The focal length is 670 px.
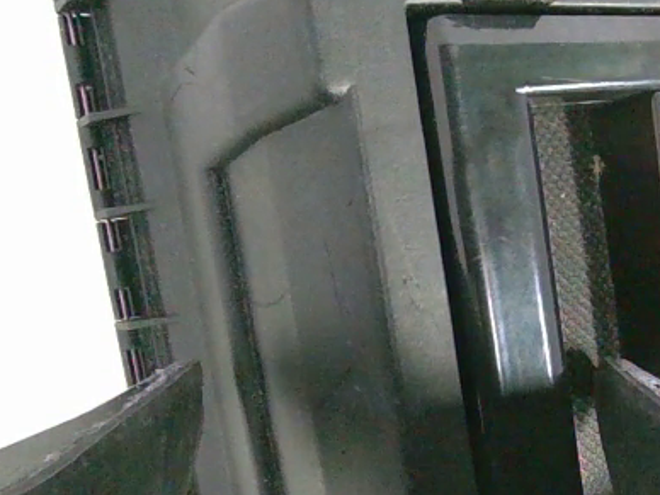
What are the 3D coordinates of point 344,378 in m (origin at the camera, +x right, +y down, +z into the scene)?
(0.003, 0.026, 0.132)

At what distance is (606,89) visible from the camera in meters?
0.137

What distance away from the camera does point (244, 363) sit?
165 mm

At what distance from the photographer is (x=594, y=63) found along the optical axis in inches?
5.33

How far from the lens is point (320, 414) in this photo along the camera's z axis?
0.141 metres

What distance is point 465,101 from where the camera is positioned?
123 millimetres

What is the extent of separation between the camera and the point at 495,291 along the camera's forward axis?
123 millimetres

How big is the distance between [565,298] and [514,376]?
0.023 metres

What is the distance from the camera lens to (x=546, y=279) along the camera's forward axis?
0.129m

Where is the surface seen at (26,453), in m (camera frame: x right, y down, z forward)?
(-0.042, 0.029, 0.096)

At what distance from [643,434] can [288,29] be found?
96 mm

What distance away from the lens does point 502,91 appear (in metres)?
0.126

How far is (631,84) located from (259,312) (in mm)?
98

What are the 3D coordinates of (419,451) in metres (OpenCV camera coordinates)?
(0.016, 0.038, 0.120)

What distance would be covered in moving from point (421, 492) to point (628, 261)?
0.229 feet

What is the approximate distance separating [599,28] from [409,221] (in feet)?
0.202

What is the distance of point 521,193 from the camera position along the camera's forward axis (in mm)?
126
